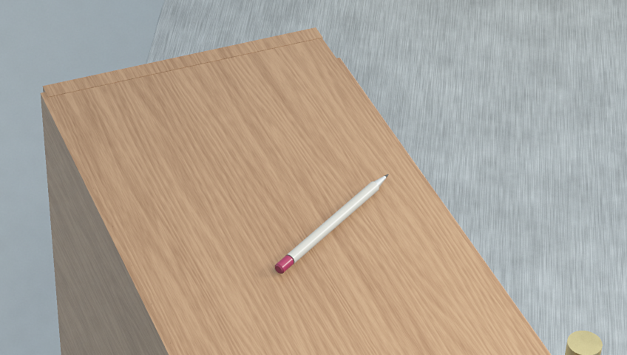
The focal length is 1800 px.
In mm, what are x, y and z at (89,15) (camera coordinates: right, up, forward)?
(-463, 333, 3721)

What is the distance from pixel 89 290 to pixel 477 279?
0.920 feet

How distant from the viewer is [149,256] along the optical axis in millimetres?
1107

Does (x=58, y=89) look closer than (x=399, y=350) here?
No

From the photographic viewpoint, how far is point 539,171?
6.815 feet

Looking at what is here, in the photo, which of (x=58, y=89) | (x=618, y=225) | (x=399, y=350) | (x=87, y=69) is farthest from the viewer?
(x=87, y=69)

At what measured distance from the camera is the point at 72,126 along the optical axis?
1.20 meters

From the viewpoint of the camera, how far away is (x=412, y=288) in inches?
43.05

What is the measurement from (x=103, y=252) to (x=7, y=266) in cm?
202.6

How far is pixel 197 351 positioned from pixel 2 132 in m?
2.44

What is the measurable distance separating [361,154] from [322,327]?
165mm

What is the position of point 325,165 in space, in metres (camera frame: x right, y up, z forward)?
(0.008, 0.008, 1.180)

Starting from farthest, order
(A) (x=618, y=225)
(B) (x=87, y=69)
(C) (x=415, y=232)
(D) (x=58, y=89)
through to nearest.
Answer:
(B) (x=87, y=69), (A) (x=618, y=225), (D) (x=58, y=89), (C) (x=415, y=232)

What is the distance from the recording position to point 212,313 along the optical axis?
3.513 feet

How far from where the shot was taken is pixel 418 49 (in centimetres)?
225.1

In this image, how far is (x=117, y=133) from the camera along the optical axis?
3.929 ft

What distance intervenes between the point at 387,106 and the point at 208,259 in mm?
1073

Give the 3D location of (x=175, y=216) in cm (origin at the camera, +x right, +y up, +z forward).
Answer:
(-8.7, -2.4, 113.6)

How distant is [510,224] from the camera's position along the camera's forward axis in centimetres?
200.4

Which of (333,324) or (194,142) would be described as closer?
(333,324)

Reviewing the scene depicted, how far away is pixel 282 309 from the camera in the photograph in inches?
42.34

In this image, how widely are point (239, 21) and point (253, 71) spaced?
1.04 meters
